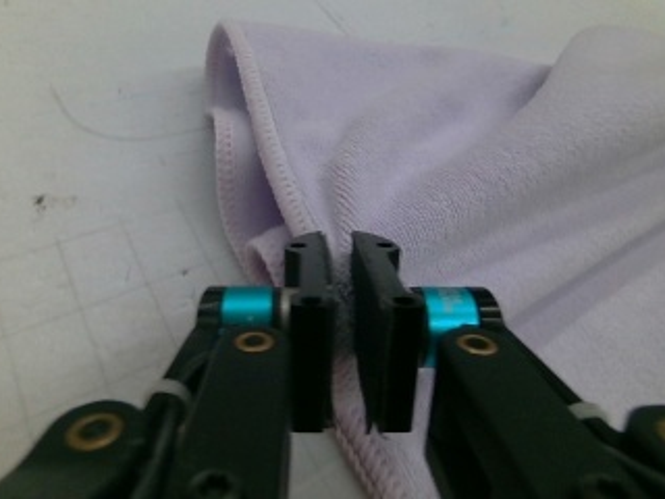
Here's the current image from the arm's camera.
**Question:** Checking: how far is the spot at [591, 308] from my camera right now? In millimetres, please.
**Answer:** Around 176mm.

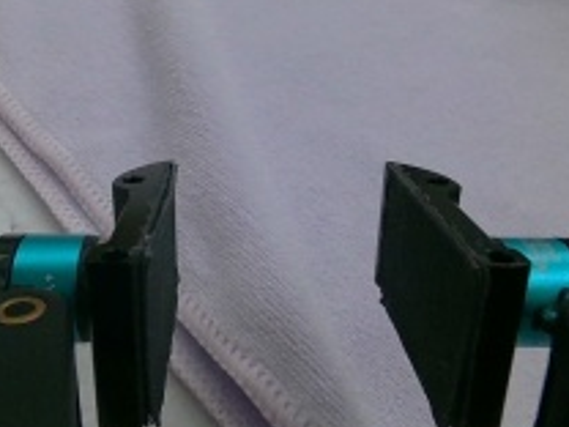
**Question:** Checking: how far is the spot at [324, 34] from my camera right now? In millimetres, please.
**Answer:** Around 261mm.

